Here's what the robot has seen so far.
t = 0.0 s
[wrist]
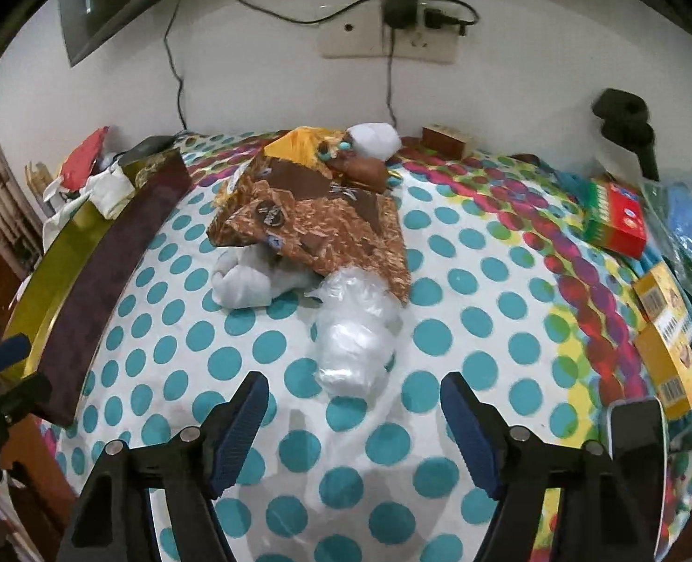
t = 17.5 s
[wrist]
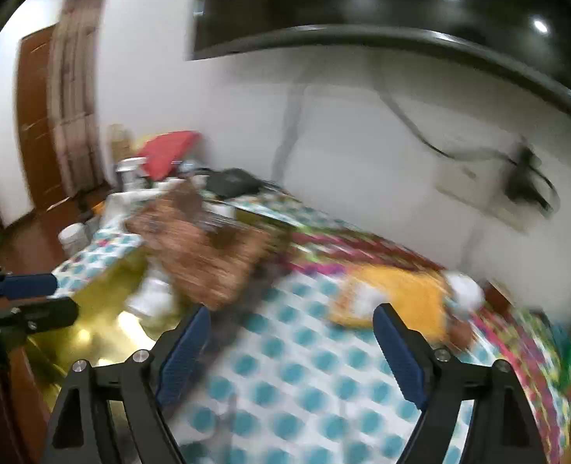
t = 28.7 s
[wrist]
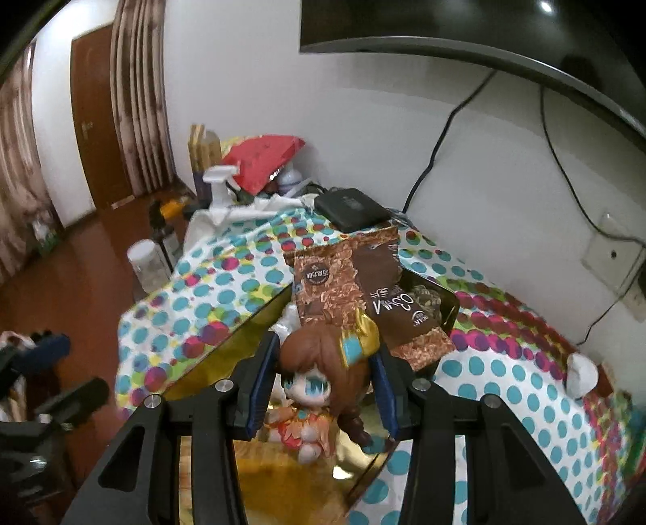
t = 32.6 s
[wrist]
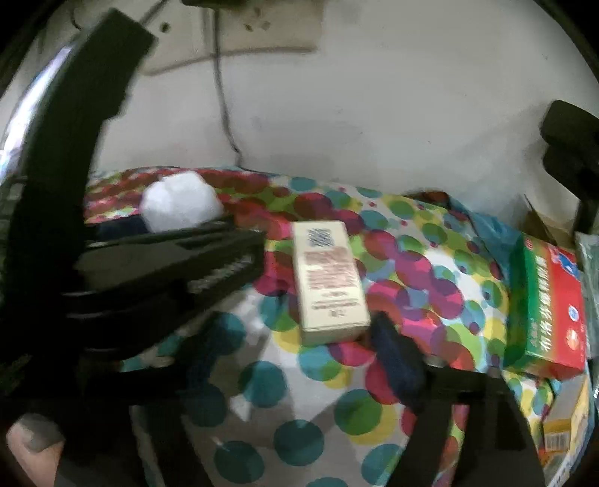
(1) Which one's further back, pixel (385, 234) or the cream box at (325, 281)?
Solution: pixel (385, 234)
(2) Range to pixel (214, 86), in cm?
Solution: 14.6 cm
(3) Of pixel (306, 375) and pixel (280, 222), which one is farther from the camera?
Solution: pixel (280, 222)
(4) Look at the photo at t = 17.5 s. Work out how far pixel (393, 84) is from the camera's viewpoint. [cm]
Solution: 28.2 cm
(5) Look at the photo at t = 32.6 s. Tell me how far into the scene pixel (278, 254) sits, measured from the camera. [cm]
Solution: 15.0 cm
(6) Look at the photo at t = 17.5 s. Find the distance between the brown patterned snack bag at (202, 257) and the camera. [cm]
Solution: 23.4 cm
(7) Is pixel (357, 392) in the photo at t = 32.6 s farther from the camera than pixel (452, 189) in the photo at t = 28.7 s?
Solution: no
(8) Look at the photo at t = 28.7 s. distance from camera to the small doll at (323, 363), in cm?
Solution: 8.9 cm
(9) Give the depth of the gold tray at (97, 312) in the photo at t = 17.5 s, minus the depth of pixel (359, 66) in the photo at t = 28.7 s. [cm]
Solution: -12.5 cm
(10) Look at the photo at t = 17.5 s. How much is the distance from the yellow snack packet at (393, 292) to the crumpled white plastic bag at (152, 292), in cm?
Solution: 24.8 cm
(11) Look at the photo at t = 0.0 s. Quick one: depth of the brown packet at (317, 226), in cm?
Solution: 17.4 cm
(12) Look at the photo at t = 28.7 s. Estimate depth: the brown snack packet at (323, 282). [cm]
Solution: 20.4 cm
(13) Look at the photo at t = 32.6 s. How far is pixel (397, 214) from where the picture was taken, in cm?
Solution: 17.6 cm
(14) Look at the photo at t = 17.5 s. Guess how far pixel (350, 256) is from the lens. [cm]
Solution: 34.8 cm
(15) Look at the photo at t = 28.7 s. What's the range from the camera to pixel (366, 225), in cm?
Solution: 41.2 cm
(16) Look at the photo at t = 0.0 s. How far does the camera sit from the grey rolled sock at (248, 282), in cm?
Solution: 17.7 cm
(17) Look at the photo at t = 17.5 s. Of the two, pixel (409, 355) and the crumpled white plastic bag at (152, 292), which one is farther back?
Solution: the crumpled white plastic bag at (152, 292)
